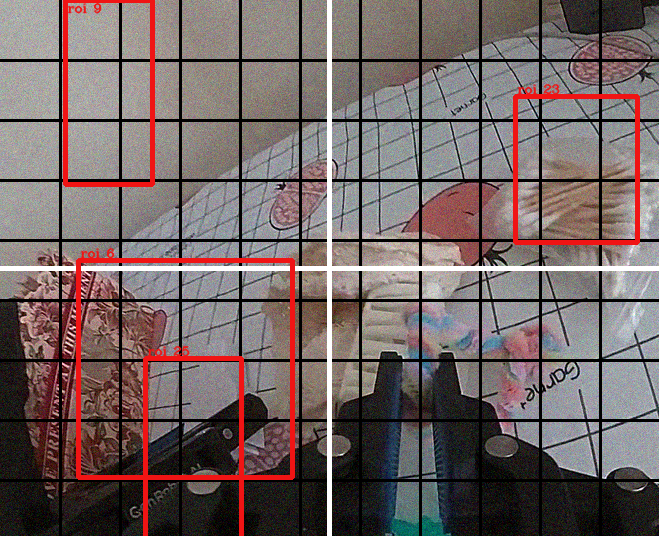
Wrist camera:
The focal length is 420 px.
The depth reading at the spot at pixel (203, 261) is 38 cm.
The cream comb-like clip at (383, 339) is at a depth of 16 cm.
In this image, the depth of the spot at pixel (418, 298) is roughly 16 cm.
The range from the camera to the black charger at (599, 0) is 22 cm.
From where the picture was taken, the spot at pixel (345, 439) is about 8 cm away.
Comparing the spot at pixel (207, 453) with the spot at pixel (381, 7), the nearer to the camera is the spot at pixel (207, 453).
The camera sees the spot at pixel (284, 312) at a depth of 22 cm.
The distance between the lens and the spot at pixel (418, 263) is 17 cm.
